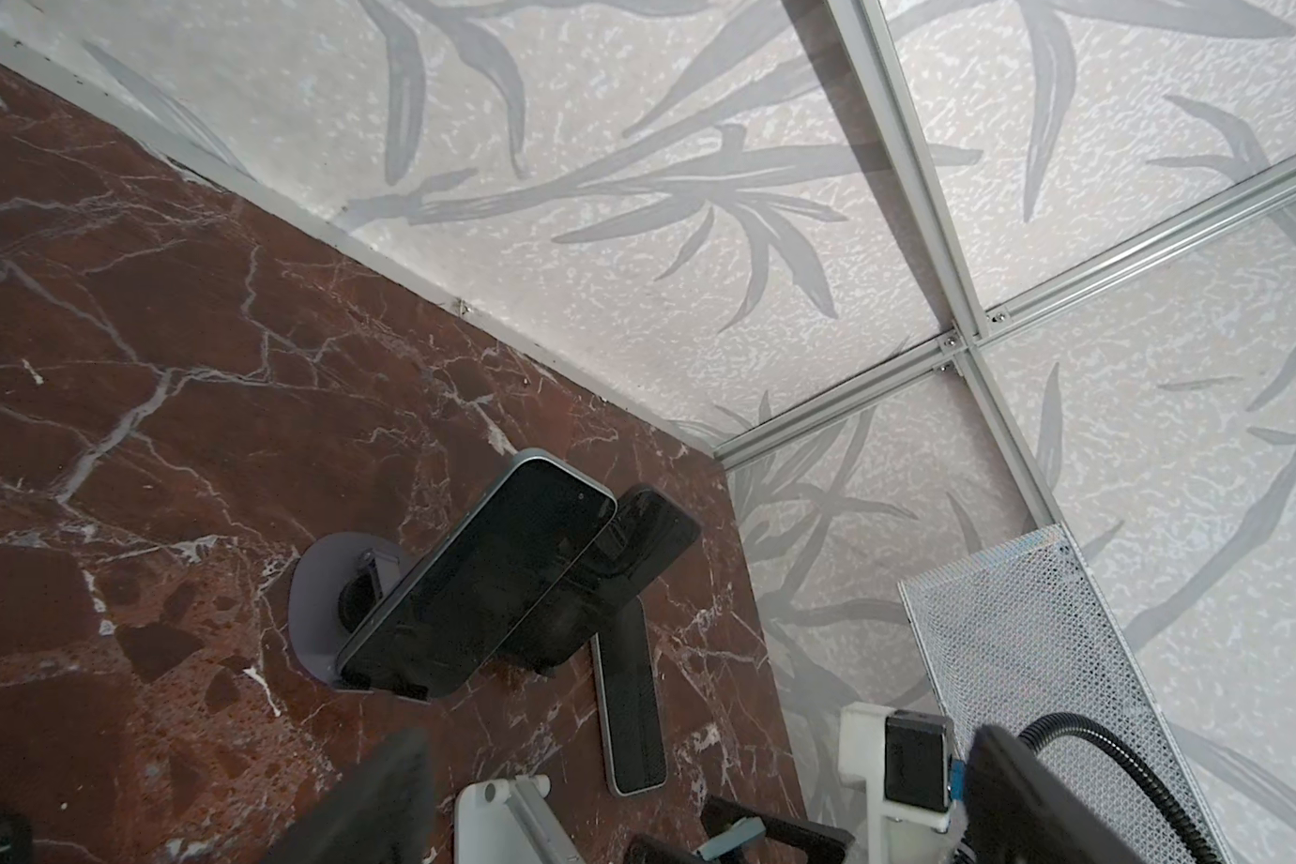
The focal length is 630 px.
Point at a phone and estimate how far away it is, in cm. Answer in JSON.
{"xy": [437, 625], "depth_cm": 32.2}
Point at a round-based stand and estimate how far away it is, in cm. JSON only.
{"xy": [331, 558], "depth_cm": 36.2}
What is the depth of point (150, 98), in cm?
38.6
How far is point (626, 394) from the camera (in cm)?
79.0
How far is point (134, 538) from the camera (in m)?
0.289
